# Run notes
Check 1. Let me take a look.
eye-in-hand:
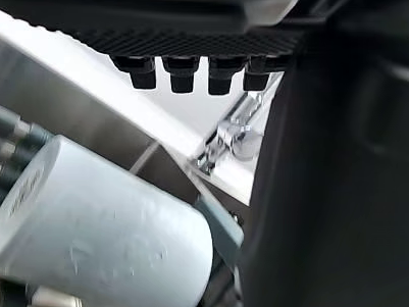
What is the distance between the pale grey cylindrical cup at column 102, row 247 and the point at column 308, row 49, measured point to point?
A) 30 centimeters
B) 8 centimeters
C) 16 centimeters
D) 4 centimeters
C
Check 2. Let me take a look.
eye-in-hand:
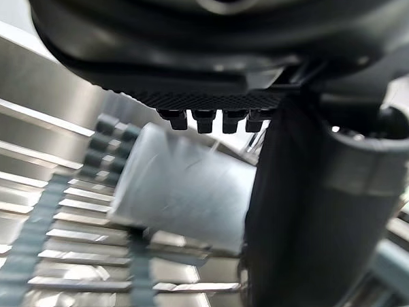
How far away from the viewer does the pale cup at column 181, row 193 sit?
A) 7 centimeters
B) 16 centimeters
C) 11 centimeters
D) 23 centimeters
B
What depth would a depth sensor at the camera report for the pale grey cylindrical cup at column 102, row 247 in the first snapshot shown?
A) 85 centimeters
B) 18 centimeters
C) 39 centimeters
B
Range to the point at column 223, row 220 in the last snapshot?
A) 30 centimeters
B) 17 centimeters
B
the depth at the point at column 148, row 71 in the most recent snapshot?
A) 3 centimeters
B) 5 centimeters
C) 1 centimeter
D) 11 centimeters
B
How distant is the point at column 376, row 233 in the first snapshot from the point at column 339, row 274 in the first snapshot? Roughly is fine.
1 centimeter.
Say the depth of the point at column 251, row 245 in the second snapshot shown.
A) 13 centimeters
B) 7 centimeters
B
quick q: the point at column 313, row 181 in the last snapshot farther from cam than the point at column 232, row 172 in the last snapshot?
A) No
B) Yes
A
